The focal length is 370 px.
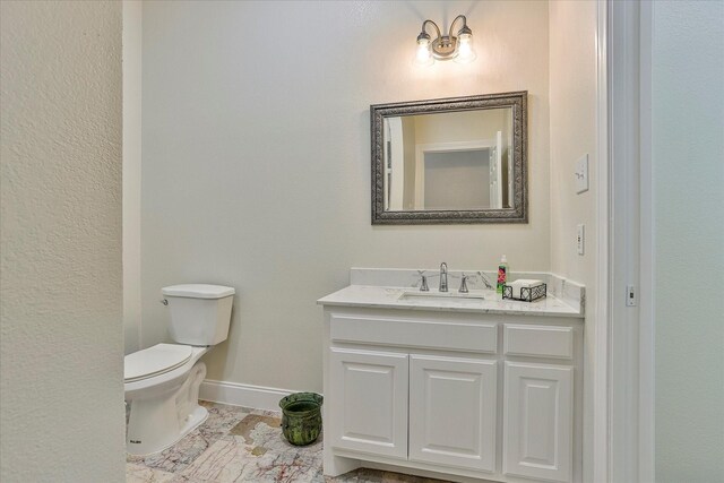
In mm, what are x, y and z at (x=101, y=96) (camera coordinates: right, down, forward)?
(-365, -203, 513)

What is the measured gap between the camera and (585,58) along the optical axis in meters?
1.34

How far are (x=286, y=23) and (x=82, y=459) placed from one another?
7.84 ft

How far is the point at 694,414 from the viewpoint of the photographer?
1.33 m

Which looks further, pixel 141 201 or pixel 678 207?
pixel 141 201

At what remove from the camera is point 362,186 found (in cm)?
214

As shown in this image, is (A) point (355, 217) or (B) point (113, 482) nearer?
(B) point (113, 482)

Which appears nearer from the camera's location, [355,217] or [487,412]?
[487,412]

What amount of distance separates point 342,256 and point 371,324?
2.10 feet

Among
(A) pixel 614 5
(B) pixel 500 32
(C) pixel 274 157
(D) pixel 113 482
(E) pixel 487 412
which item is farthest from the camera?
(C) pixel 274 157

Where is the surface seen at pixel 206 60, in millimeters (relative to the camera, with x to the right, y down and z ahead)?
(-1013, -1179, 2387)

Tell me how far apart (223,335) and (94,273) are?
6.34 feet

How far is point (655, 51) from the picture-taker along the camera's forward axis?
132 cm

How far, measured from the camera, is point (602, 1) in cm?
116

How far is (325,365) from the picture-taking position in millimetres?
1676

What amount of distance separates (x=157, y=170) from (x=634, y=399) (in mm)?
2780

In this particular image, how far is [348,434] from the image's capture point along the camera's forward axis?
164 centimetres

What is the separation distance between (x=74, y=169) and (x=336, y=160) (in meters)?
1.76

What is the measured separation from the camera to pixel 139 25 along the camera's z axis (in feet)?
8.13

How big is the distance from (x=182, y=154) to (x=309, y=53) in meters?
1.06

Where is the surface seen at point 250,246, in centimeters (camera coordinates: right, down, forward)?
(-70, 3, 231)

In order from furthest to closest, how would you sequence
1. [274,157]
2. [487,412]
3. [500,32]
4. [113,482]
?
1. [274,157]
2. [500,32]
3. [487,412]
4. [113,482]

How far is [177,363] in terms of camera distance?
6.31ft
